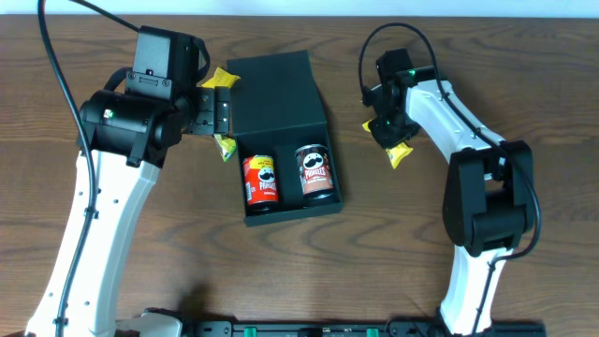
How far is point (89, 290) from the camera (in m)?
0.38
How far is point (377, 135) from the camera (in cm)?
84.7
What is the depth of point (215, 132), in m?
0.61
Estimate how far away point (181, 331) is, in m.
0.67
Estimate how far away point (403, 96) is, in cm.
67.8
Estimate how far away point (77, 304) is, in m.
0.38
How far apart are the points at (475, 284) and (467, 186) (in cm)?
17.0
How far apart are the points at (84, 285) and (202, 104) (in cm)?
28.4
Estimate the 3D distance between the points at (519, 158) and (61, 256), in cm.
50.0
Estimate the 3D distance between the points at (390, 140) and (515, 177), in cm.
34.7
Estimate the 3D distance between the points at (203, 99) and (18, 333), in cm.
33.5
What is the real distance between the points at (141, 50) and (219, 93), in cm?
16.9
